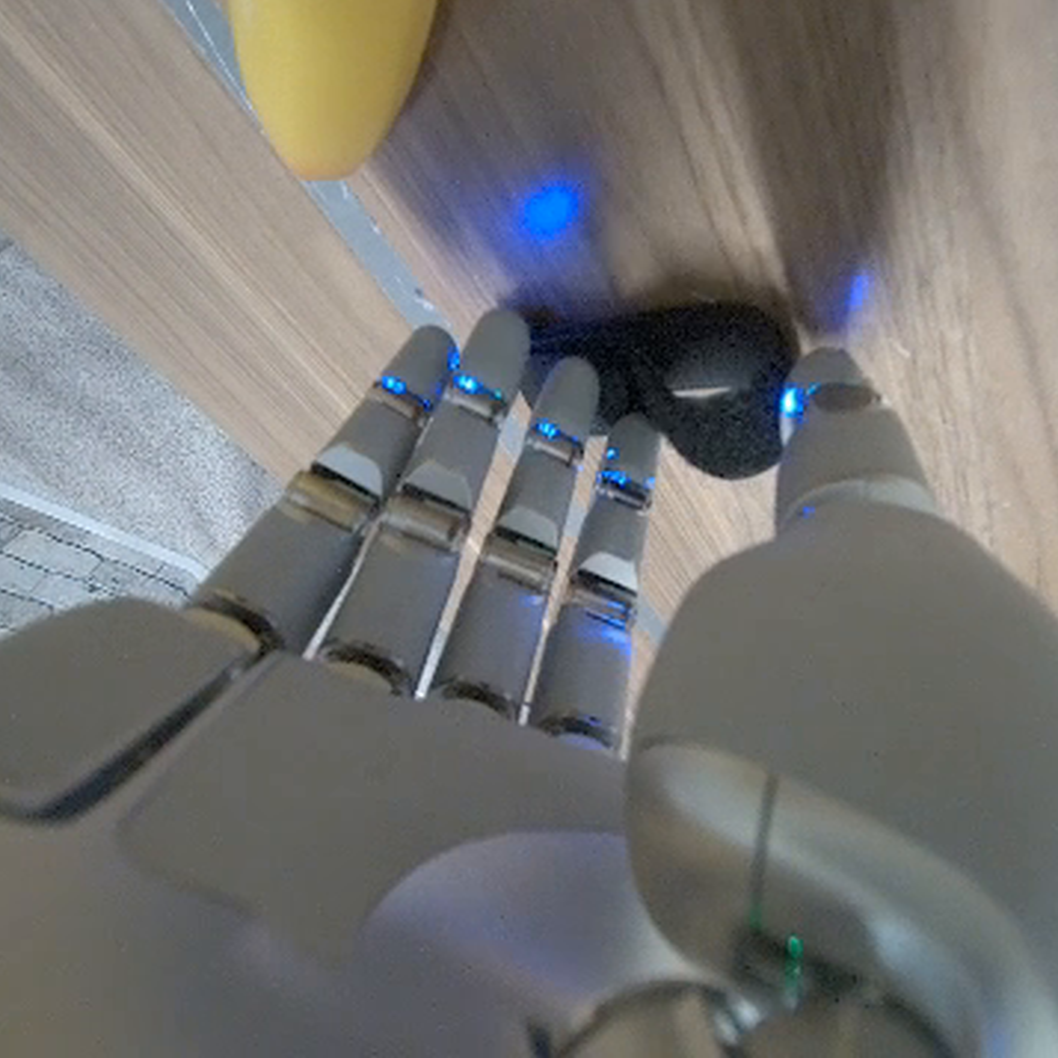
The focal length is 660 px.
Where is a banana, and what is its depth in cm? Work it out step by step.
Pixel: (333, 63)
Endpoints: (244, 85), (413, 85)
Size in the image = 413 - 244 = 169 px
Real size ≈ 3.1 cm
Distance = focal length × real size / size in the image = 660 × 3.1 / 169 = 12.1 cm
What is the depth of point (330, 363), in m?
0.274
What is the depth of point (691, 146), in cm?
12.8
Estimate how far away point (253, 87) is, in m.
0.126
